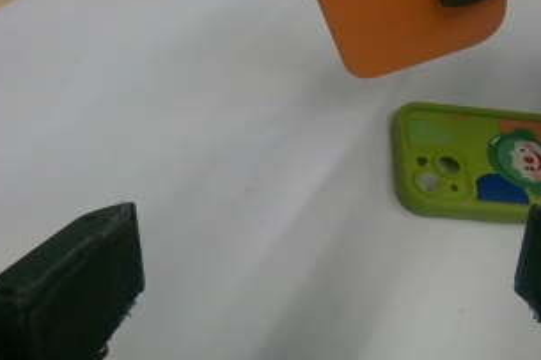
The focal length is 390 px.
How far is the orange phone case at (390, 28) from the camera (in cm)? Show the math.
Physical span ≈ 7.5 cm
Edge pixels: (329, 28), (495, 28)
Span in the image = 495 - 329 = 166 px
Distance from the camera = focal length · physical span / span in the image = 390 · 7.5 / 166 = 17.6 cm
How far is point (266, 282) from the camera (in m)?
0.190
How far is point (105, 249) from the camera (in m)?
0.072
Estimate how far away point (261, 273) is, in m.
0.193
